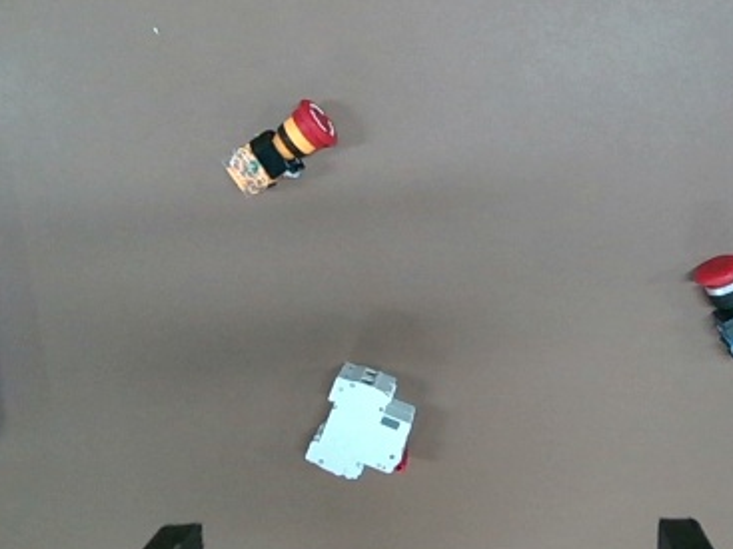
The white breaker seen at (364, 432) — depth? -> around 582 mm
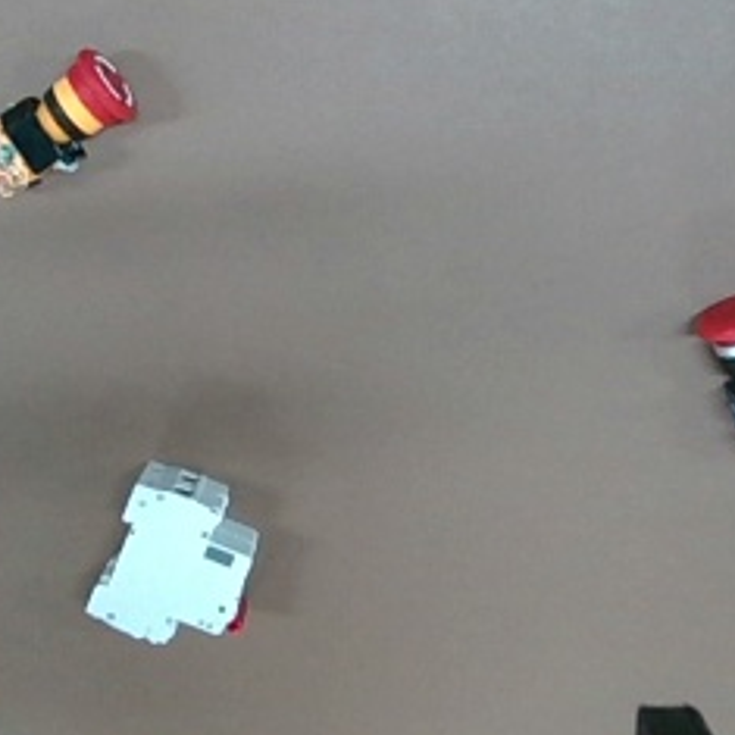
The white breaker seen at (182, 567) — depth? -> around 581 mm
